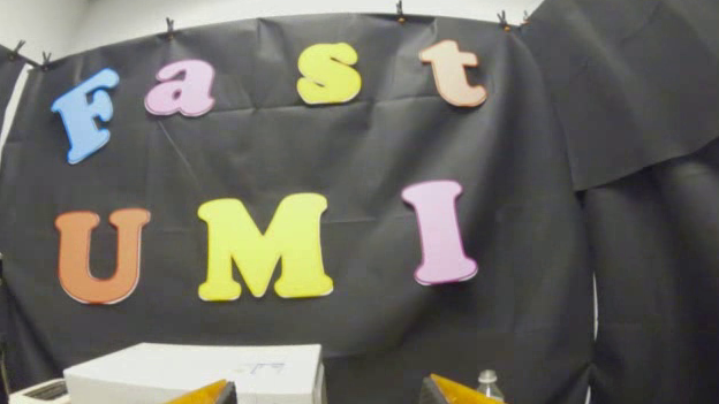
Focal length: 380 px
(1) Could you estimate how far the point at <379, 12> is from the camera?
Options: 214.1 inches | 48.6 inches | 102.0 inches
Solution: 48.6 inches
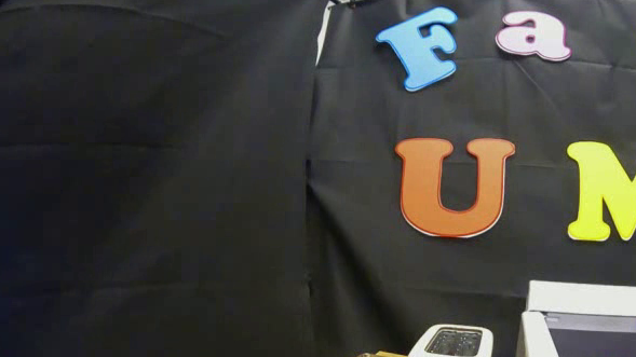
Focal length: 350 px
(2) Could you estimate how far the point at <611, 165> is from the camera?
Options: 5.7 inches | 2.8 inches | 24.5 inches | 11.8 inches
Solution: 24.5 inches
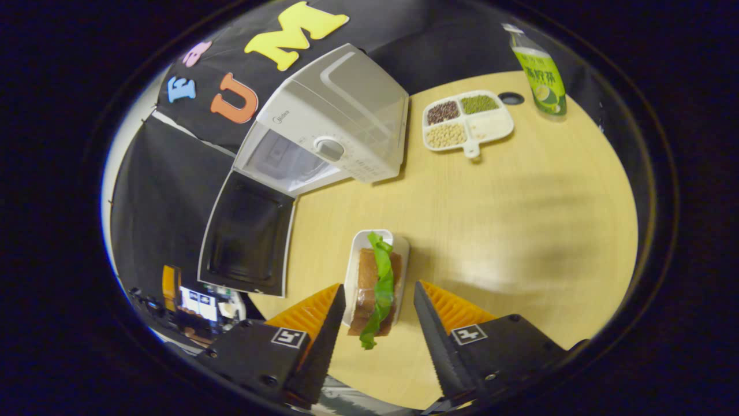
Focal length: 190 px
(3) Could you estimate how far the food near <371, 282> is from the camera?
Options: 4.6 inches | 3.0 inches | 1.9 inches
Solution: 4.6 inches
